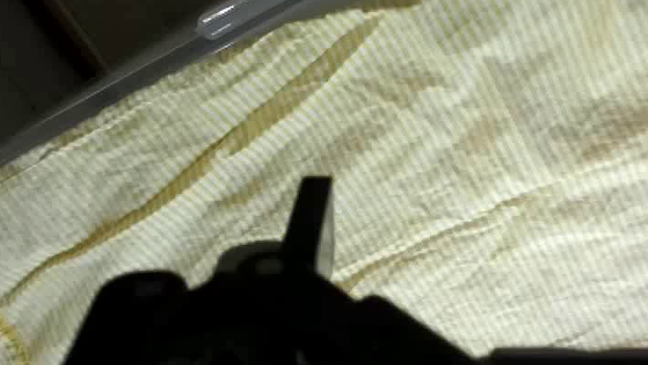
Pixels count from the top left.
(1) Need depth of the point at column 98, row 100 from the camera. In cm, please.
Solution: It's roughly 62.0 cm from the lens.
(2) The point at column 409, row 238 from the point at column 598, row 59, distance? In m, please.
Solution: They're about 0.219 m apart.
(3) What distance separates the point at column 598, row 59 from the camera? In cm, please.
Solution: I'd estimate 49.4 cm.
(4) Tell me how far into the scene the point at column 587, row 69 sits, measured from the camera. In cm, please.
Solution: I'd say 50.2 cm.
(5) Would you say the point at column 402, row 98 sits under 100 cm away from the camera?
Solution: Yes
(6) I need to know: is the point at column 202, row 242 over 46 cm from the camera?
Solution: Yes
